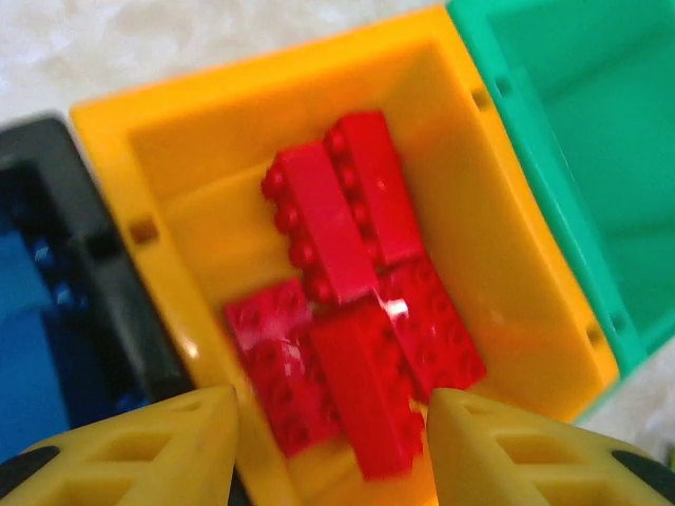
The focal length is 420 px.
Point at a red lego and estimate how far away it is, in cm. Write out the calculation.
Location: (360, 144)
Opposite edges: (349, 115), (400, 260)
Apparent size = √((400 − 349)² + (260 − 115)²) = 154 px
Real size ≈ 6.2 cm
Depth = focal length × real size / apparent size = 420 × 6.2 / 154 = 16.9 cm
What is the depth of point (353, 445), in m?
0.160
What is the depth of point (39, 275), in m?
0.131
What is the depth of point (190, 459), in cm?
6.5
